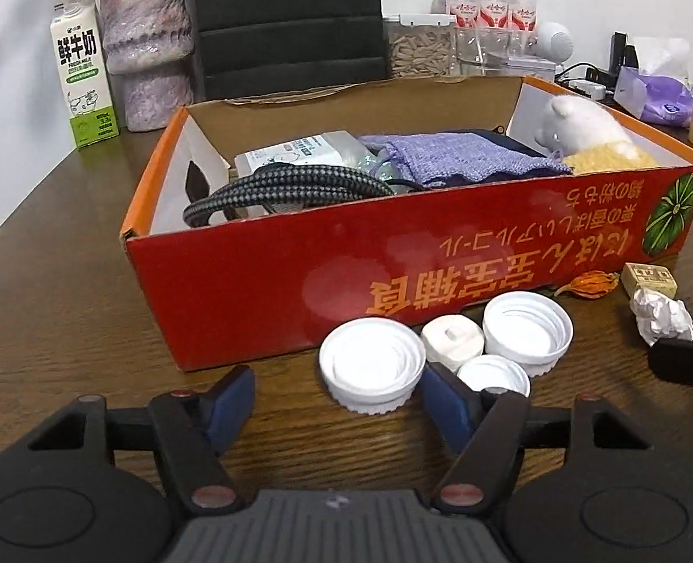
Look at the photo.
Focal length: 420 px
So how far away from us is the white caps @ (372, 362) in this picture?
162 millimeters
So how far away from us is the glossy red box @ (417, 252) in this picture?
163 millimeters
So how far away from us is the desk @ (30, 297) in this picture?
231 millimeters
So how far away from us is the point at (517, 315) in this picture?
175 millimeters
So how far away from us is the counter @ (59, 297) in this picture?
230 millimeters
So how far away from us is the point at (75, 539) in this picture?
42 millimeters
